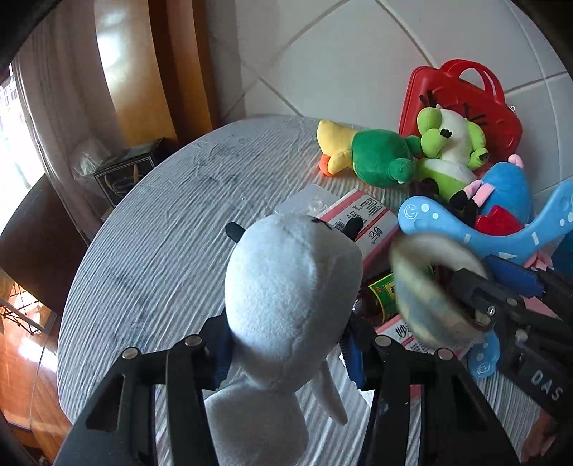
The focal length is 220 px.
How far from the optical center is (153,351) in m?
0.21

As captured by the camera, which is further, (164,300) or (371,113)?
(371,113)

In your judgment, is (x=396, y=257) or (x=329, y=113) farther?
(x=329, y=113)

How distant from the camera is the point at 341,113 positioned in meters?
0.55

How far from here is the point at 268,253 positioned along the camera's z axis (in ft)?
0.29

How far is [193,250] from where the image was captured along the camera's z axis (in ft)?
0.97

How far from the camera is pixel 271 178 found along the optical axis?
1.277 feet

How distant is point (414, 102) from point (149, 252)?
1.913ft

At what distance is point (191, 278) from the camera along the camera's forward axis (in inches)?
10.58

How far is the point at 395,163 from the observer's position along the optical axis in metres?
0.28

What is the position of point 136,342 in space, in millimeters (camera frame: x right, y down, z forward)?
(-189, 129, 210)

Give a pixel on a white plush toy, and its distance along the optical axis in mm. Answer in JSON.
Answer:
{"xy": [290, 287], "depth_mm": 83}

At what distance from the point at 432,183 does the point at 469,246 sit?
0.15 m

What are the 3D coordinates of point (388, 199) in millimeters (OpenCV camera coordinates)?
(179, -72, 349)

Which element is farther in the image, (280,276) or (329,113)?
(329,113)

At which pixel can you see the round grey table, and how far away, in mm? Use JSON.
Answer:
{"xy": [161, 233], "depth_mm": 317}

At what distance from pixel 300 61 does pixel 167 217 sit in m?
0.53

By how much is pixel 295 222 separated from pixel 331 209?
0.18m

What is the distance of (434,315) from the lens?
0.14m

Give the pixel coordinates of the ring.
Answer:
[423,305]

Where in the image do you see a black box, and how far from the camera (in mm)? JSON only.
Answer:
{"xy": [122, 172], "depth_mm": 538}
